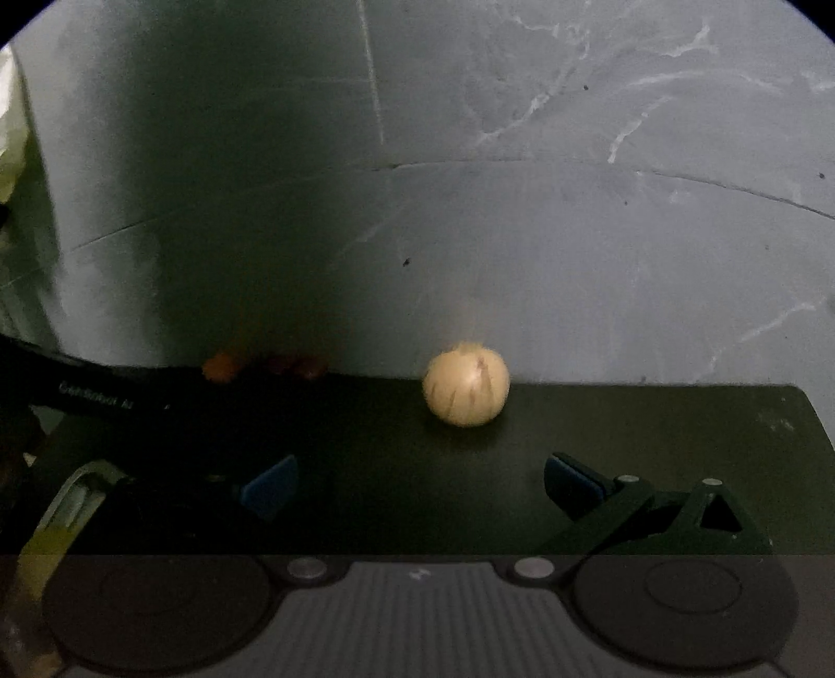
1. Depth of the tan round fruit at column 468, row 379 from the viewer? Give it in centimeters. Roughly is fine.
20 centimeters.
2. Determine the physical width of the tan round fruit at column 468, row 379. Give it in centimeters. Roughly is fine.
4 centimeters.
